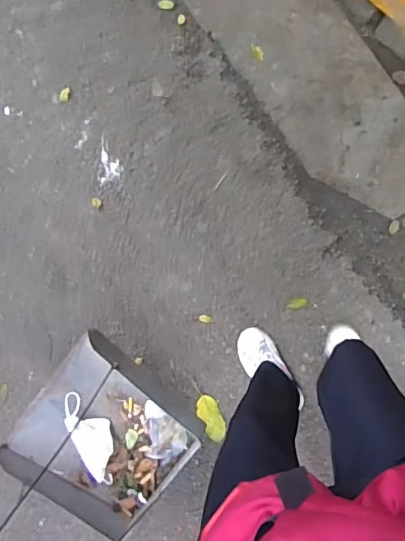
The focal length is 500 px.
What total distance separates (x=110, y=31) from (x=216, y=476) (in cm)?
107.6

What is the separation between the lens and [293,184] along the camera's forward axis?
3.986 ft

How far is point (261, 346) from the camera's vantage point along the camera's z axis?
3.930 ft

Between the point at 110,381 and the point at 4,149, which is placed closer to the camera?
the point at 110,381

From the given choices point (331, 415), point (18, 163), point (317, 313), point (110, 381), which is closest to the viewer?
point (331, 415)

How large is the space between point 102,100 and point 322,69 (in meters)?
0.539

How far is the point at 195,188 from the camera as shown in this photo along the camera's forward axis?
125.4 cm

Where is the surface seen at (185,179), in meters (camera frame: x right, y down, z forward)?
(-0.037, -0.221, 1.256)

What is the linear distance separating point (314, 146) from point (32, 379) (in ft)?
3.062

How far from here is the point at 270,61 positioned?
122.1 cm

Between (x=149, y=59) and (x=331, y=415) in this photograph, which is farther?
(x=149, y=59)

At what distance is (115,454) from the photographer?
1.115 meters

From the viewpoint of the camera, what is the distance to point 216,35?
1246 mm

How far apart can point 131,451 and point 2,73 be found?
3.186ft

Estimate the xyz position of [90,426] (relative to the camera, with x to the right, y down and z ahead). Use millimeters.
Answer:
(-238, 341, 1115)

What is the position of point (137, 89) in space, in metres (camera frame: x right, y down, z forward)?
(-0.153, -0.438, 1.269)

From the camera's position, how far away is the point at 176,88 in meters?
1.253

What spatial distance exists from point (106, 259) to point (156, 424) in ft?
1.455

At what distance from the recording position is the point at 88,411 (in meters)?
1.114

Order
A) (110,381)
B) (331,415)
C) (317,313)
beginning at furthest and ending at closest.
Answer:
(317,313)
(110,381)
(331,415)

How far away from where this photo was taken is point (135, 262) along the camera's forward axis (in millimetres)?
1296

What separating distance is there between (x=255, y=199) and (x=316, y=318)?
0.330 meters
